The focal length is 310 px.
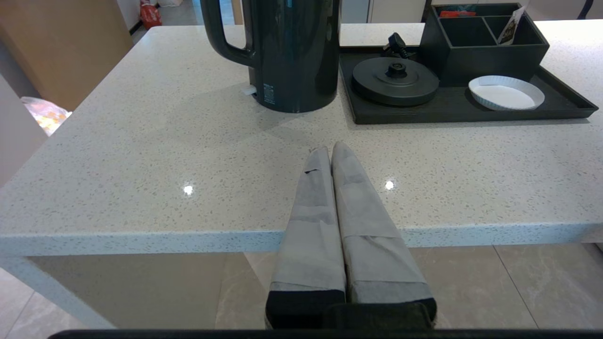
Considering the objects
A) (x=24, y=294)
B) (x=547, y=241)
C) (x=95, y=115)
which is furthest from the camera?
(x=24, y=294)

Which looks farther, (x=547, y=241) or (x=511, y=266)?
(x=511, y=266)

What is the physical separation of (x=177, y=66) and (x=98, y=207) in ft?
1.11

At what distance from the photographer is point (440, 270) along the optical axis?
1.18 metres

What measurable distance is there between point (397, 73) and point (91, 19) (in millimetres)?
2454

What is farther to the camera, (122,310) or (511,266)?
(511,266)

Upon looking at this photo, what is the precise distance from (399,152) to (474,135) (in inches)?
4.73

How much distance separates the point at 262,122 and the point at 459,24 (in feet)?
1.30

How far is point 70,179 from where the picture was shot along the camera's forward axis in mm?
365

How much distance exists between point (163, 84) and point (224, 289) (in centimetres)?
83.3

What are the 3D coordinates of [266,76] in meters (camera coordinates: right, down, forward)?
(-0.051, -0.139, 0.434)

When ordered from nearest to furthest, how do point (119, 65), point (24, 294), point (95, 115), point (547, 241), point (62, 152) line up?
point (547, 241)
point (62, 152)
point (95, 115)
point (119, 65)
point (24, 294)

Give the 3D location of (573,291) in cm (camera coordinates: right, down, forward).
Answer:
(100.3, 43.2, 112.1)

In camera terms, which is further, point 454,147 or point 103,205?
point 454,147

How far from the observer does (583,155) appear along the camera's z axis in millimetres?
394

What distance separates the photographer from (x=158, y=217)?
32.6 centimetres

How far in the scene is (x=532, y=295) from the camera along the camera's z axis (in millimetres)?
1107

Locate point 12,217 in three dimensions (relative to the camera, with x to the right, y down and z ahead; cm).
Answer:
(-31.5, 4.6, 32.7)

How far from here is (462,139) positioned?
0.42m

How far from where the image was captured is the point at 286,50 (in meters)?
0.40

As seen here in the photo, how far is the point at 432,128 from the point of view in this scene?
437 mm

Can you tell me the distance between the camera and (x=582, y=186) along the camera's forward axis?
1.165 ft

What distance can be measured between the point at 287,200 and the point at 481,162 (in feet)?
0.83
